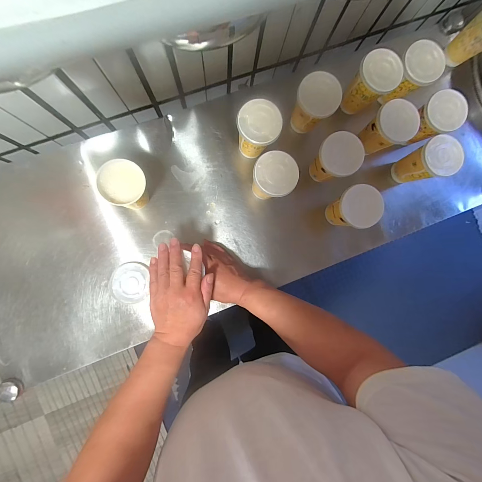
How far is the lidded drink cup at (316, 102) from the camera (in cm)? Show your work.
Opposite edges: (310, 73), (310, 130)
Physical span ~ 11.2 cm
Span in the image = 130 - 73 = 57 px
Focal length ~ 240 px
Distance = focal length * physical span / span in the image = 240 * 11.2 / 57 = 47.2 cm
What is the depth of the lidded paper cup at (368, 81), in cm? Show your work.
Opposite edges: (387, 48), (353, 114)
Physical span ~ 14.8 cm
Span in the image = sqrt((387 - 353)**2 + (114 - 48)**2) = 74 px
Distance = focal length * physical span / span in the image = 240 * 14.8 / 74 = 48.0 cm
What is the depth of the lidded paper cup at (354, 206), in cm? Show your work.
Opposite edges: (325, 209), (384, 209)
Physical span ~ 11.6 cm
Span in the image = 384 - 325 = 59 px
Distance = focal length * physical span / span in the image = 240 * 11.6 / 59 = 47.2 cm
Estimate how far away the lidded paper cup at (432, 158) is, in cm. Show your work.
Opposite edges: (391, 167), (464, 156)
Physical span ~ 15.1 cm
Span in the image = sqrt((464 - 391)**2 + (167 - 156)**2) = 74 px
Distance = focal length * physical span / span in the image = 240 * 15.1 / 74 = 49.0 cm
